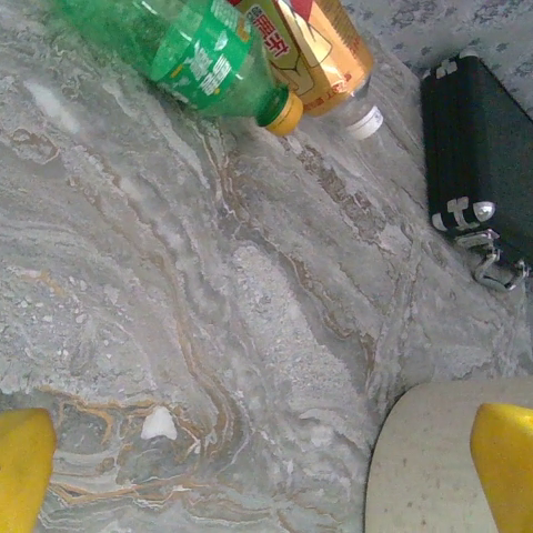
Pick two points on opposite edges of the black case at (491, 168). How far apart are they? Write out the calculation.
True size: about 29.6 cm
Opposite edges: (473, 53), (510, 288)
Size in pixels = sqrt((510 - 473)^2 + (288 - 53)^2) = 238 px
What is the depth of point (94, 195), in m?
0.236
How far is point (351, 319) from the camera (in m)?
0.362
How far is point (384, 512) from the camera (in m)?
0.313
